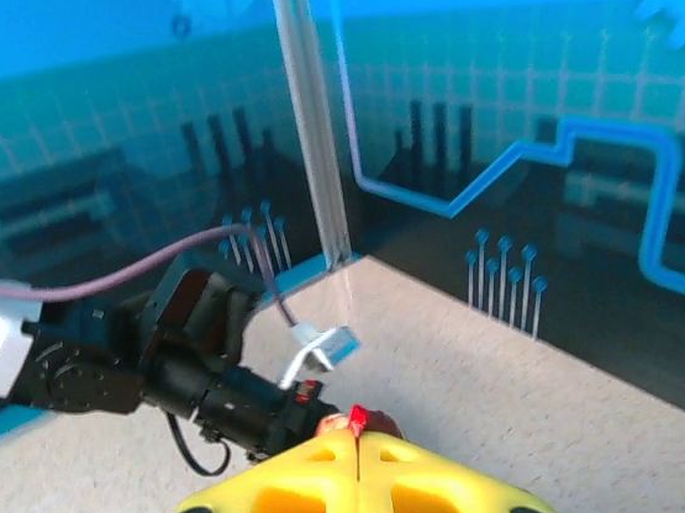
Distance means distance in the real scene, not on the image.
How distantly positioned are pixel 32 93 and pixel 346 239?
53.6cm

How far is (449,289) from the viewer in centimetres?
74.2

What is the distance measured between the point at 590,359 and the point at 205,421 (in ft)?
1.506

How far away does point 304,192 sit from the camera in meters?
0.890

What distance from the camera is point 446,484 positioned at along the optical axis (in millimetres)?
69

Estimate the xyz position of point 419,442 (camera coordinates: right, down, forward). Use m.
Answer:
(0.084, 0.205, 0.522)

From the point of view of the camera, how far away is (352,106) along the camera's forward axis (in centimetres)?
76.8

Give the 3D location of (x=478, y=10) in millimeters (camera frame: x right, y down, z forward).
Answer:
(148, -267, 529)

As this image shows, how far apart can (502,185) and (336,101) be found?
0.338 metres

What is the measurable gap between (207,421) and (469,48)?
47.9 centimetres

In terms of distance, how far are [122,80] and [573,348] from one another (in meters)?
0.687

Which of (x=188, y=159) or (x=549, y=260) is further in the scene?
(x=188, y=159)

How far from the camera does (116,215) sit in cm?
70.9

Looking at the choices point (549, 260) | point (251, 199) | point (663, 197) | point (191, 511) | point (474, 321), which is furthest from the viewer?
point (251, 199)

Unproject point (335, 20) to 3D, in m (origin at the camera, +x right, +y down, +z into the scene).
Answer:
(-0.011, -0.348, 0.723)

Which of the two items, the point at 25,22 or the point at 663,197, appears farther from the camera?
the point at 25,22

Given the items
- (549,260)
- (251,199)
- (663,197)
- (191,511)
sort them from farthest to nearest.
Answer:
(251,199)
(549,260)
(663,197)
(191,511)

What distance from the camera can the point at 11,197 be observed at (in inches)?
24.67

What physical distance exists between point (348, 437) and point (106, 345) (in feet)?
0.942

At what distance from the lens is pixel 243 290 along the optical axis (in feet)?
1.149

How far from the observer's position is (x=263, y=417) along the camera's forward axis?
0.366m

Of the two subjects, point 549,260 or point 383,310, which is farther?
point 383,310

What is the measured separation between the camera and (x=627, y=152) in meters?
0.454
